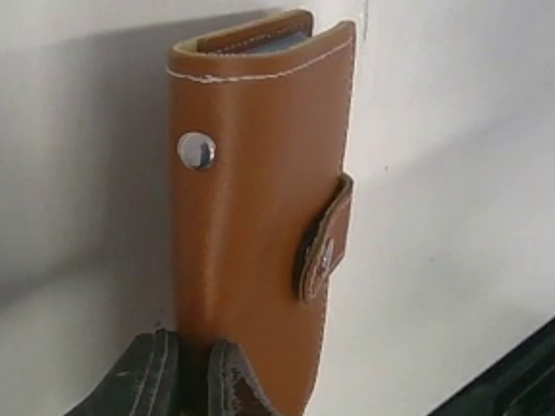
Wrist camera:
Q: How far does the surface at (149, 6) lie from the point of view of this shot in inches? Number only.
A: 6.4
Q: How far does the surface at (527, 324) lie from the point of view of this shot in inches? Number only.
A: 16.2
Q: How far does the surface at (147, 79) lie from the point of view of this shot in inches? Number only.
A: 6.6
Q: How far does the surface at (216, 361) lie from the point of view of this shot in inches? Number only.
A: 4.9
Q: How far does the surface at (112, 270) lie from the point of view of this shot in inches? Number only.
A: 7.0
Q: How far does the surface at (78, 47) lie from the point of view of this shot in inches? Number only.
A: 6.0
Q: What's the z-distance of the surface at (417, 368) from the camera in inches? Number only.
A: 12.9
